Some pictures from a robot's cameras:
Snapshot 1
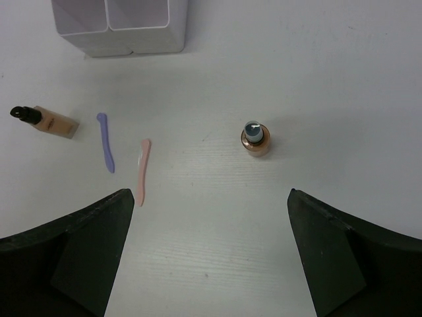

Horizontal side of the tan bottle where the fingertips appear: right
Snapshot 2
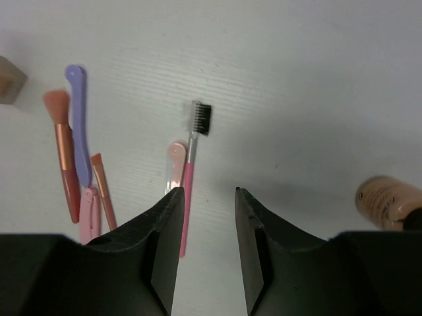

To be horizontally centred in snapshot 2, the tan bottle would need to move left.
